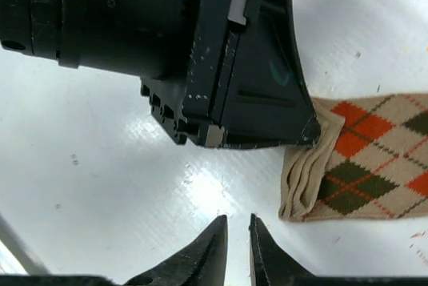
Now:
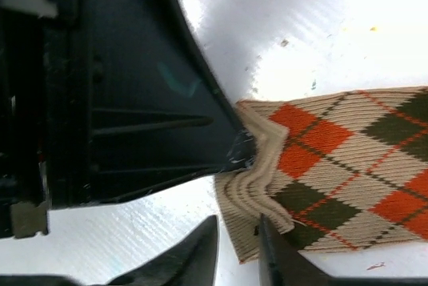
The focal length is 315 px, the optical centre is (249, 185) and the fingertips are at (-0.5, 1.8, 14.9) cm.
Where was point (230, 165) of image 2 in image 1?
[302, 141]
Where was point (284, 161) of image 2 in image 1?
[339, 144]
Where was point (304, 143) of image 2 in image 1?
[356, 130]
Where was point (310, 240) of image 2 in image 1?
[357, 206]
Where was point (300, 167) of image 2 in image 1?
[352, 149]
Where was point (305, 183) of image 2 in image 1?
[355, 162]
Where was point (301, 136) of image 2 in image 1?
[354, 125]
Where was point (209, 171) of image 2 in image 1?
[288, 142]
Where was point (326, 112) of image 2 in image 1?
[375, 108]
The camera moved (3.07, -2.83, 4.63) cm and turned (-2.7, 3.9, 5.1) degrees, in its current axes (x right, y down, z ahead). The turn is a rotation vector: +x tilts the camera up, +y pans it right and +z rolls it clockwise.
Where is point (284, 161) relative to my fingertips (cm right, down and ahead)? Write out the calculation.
Same point in image 1: (339, 144)
Lens distortion: small
Corrected for the turn = (339, 144) rotated by (2.7, -3.9, -5.1) degrees = (312, 123)
Parallax in y = 123 − 161 = -38 px
Pixels from centre = 123 − 185 = -62 px
Depth = (focal length × move down − pixels from centre × move ahead) / parallax = (315 × (-2.83) − (-62) × 4.63) / (-38) = (-891.45 − (-287.06)) / (-38) = -604.39 / (-38) = 15.9 cm
Right of the camera = (x − centre x) × depth / focal length = (284 − 249) × 15.9 / 315 = 1.8 cm
Down from the camera = (y − centre y) × depth / focal length = (161 − 185) × 15.9 / 315 = -1.2 cm
Offset = (right, down, depth) − fingertips = (1.8, -1.2, 15.9) − (-0.5, 1.8, 14.9) = (2.3, -3.0, 1.0) cm
Between the fingers? no
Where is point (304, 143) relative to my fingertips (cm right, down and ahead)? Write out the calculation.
Same point in image 1: (356, 130)
Lens distortion: small
Corrected for the turn = (356, 130) rotated by (2.7, -3.9, -5.1) degrees = (328, 108)
Parallax in y = 108 − 143 = -35 px
Pixels from centre = 108 − 185 = -77 px
Depth = (focal length × move down − pixels from centre × move ahead) / parallax = (315 × (-2.83) − (-77) × 4.63) / (-35) = (-891.45 − (-356.51)) / (-35) = -534.94 / (-35) = 15.3 cm
Right of the camera = (x − centre x) × depth / focal length = (304 − 249) × 15.3 / 315 = 2.7 cm
Down from the camera = (y − centre y) × depth / focal length = (143 − 185) × 15.3 / 315 = -2.0 cm
Offset = (right, down, depth) − fingertips = (2.7, -2.0, 15.3) − (-0.5, 1.8, 14.9) = (3.2, -3.8, 0.4) cm
Between the fingers? no
